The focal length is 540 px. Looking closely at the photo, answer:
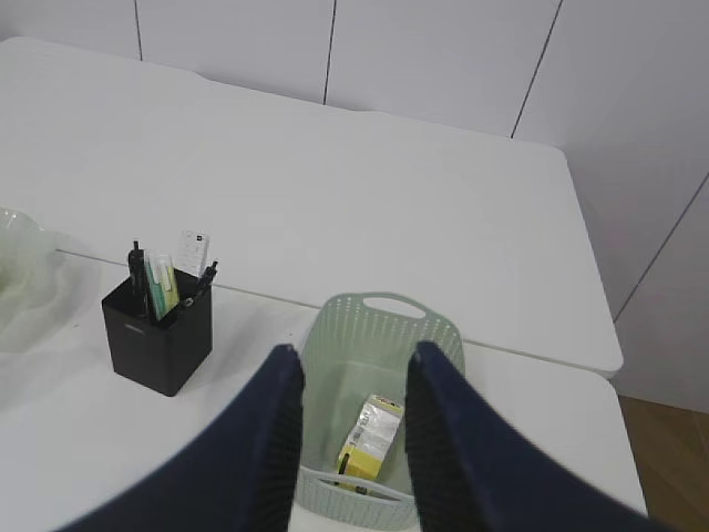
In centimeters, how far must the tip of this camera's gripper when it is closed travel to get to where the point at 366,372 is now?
50.9

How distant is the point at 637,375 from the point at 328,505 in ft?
4.33

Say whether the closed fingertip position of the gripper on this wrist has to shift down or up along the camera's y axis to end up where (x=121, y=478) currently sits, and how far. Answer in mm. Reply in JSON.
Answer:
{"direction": "down", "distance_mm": 182}

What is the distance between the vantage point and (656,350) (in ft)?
4.73

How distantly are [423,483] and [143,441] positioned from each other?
1.602ft

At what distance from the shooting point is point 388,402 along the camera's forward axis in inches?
21.85

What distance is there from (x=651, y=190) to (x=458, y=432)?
123.9 cm

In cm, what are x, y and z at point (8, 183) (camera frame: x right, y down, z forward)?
(-50.6, -8.9, 79.6)

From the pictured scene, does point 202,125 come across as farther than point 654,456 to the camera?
No

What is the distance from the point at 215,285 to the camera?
27.23 inches

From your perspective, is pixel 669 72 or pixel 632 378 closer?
pixel 669 72

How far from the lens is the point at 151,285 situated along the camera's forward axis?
1.818 ft

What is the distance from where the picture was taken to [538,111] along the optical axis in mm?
1083

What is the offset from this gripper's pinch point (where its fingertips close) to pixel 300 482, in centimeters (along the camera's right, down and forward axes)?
(-4.5, 17.2, 33.2)

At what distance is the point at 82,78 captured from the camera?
1089 mm

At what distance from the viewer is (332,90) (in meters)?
1.14

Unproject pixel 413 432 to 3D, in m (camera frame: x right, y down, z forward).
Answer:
(0.011, 0.037, 0.109)

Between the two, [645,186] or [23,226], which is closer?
[23,226]

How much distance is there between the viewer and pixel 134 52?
118.9 centimetres

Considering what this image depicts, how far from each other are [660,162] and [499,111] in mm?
348

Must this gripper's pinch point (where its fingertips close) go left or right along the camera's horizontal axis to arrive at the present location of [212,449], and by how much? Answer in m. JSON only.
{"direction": "left", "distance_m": 0.019}

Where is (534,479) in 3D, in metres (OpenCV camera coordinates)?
(0.023, 0.030, 0.069)

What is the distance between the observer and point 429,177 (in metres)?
0.97

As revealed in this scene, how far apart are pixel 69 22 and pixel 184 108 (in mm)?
378

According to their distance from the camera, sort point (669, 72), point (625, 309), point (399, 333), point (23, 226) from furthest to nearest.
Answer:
point (625, 309) > point (669, 72) > point (23, 226) > point (399, 333)

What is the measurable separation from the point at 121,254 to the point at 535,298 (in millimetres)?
560

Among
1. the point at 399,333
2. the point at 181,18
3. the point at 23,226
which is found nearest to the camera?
the point at 399,333
